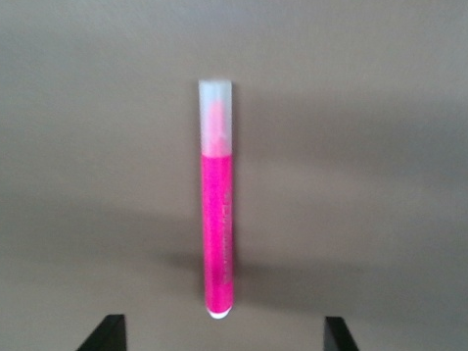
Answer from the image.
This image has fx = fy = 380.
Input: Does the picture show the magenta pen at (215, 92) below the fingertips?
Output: no
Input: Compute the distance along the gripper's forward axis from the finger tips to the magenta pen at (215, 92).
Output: 2.3 centimetres
